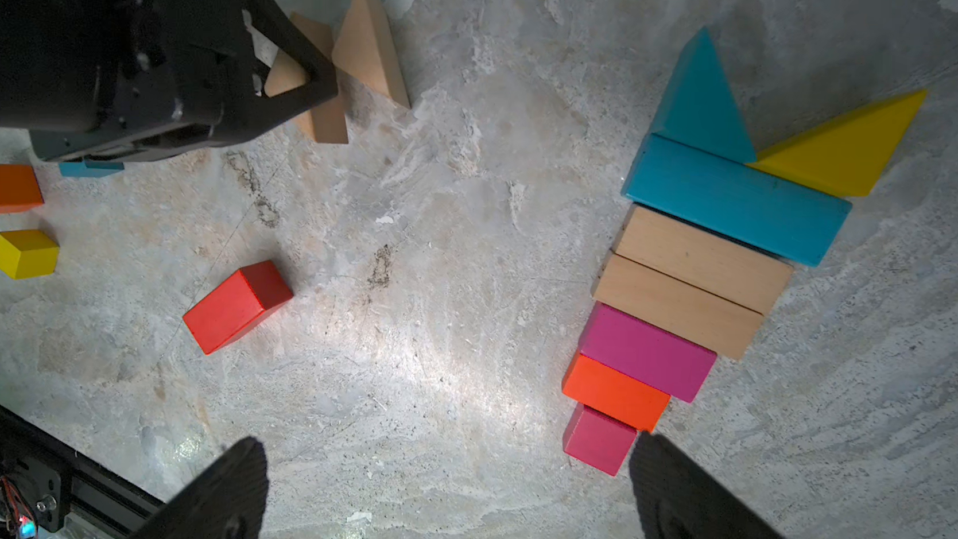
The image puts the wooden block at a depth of 19.6 centimetres.
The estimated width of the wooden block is 2.4 centimetres.
